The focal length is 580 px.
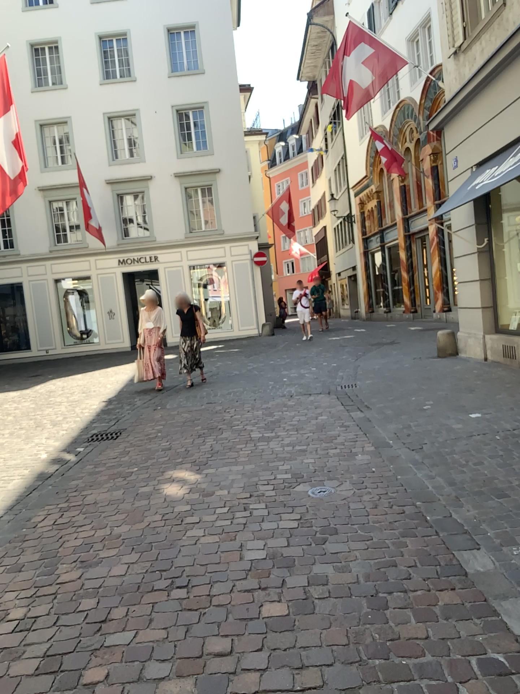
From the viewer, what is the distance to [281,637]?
226cm

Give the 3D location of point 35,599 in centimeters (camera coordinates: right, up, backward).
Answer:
(-109, -122, -281)

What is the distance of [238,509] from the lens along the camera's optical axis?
12.1ft

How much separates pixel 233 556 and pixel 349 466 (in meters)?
1.61

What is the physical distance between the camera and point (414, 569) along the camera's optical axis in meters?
2.73

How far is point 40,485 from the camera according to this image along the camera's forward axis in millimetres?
4883

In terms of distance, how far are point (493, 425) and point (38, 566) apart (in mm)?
3694

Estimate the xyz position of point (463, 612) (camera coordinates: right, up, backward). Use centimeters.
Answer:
(82, -108, -235)

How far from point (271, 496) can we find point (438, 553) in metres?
1.29

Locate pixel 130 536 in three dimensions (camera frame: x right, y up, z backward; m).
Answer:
(-0.76, -1.12, -3.40)

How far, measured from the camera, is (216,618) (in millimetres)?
2426

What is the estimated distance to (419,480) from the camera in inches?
156

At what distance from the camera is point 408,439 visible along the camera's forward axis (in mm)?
4930

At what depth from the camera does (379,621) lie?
91.6 inches

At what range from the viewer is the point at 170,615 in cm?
248
